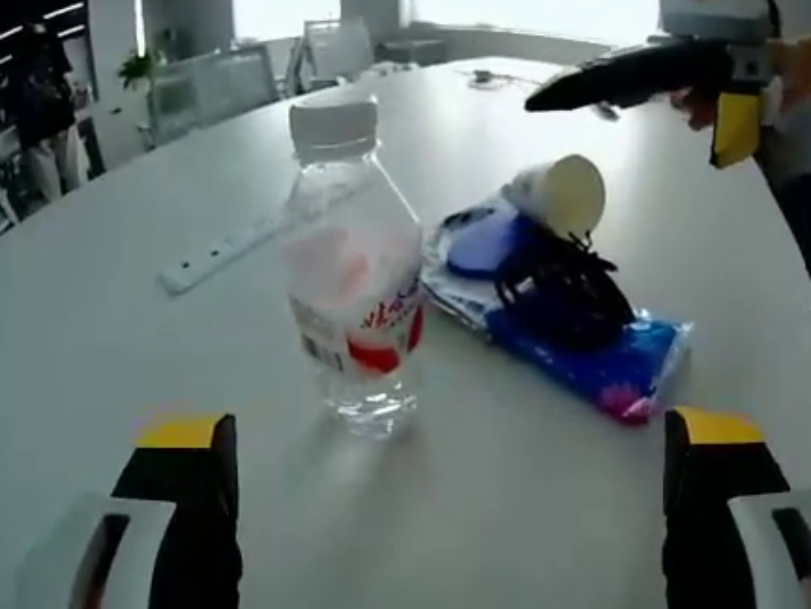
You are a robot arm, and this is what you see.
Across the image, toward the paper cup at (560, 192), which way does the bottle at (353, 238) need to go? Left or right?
Right.
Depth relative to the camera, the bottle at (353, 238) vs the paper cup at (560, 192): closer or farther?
Closer.
